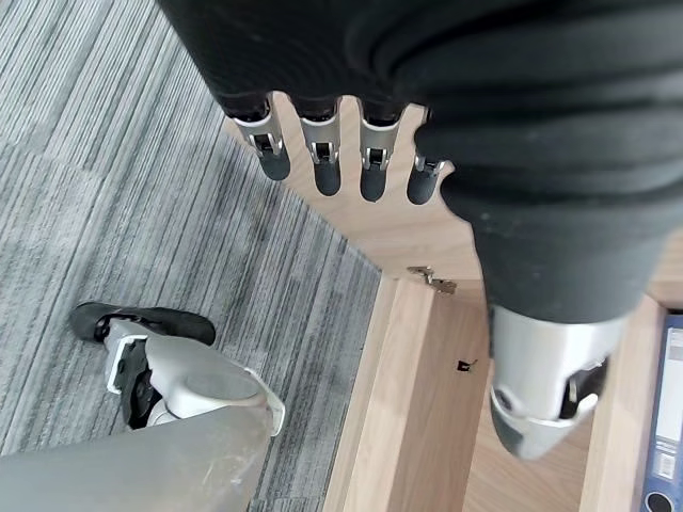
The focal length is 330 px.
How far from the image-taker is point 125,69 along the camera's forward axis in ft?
1.536

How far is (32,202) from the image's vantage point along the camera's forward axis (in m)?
0.422

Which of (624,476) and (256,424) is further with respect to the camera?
(624,476)

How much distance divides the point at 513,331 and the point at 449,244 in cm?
38.4

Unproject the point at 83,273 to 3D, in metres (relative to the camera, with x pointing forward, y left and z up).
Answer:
(0.447, 0.353, 0.001)

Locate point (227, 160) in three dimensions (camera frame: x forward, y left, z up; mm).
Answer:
(528, 190, 180)

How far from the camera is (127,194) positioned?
0.468m

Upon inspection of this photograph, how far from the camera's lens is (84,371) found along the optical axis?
448mm

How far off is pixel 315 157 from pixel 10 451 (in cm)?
55.1

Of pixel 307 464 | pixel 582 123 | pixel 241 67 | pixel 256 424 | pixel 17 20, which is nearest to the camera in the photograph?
pixel 582 123

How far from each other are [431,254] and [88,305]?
0.465m

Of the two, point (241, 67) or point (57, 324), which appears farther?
point (57, 324)

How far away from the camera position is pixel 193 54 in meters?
0.070

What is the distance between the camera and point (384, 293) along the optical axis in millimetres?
632

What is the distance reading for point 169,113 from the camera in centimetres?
49.2

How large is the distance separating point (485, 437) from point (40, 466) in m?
0.666

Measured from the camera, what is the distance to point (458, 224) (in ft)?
1.251

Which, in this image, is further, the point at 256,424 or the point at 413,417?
the point at 413,417

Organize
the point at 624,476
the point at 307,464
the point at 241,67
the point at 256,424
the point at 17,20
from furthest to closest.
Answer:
the point at 307,464 → the point at 17,20 → the point at 624,476 → the point at 256,424 → the point at 241,67

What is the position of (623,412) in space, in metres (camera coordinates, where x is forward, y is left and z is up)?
(0.304, -0.250, -0.126)

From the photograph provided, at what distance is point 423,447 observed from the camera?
0.615 metres

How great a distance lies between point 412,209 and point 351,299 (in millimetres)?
267

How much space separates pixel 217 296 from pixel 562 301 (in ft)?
1.733
